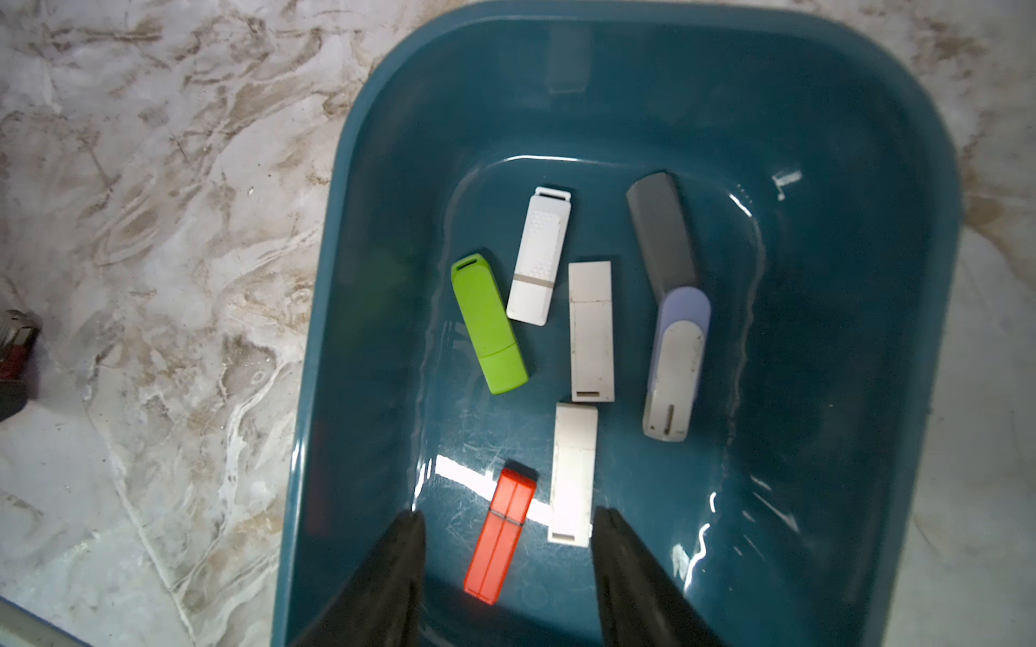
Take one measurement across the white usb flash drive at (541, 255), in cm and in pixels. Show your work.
Real size ≈ 1.8 cm
Edges: (518, 251), (559, 259)
Size in the image = √((559 - 518)² + (259 - 251)²) = 42 px
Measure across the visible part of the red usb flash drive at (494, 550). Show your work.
Real size ≈ 5.7 cm
Edges: (478, 598), (520, 474)
Size in the image = √((520 - 478)² + (598 - 474)²) = 131 px
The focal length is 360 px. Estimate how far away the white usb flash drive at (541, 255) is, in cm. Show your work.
Distance from the camera = focal length · real size / size in the image = 360 · 1.8 / 42 = 15.4 cm
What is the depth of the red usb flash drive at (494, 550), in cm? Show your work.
Distance from the camera = focal length · real size / size in the image = 360 · 5.7 / 131 = 15.7 cm
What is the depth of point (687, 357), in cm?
14.1
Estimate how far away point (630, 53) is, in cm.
10.4
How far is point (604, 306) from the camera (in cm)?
15.3
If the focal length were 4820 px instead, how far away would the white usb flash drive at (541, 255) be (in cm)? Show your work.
Distance from the camera = focal length · real size / size in the image = 4820 · 1.8 / 42 = 206.6 cm
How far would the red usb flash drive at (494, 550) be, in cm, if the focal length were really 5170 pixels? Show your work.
Distance from the camera = focal length · real size / size in the image = 5170 · 5.7 / 131 = 225.0 cm
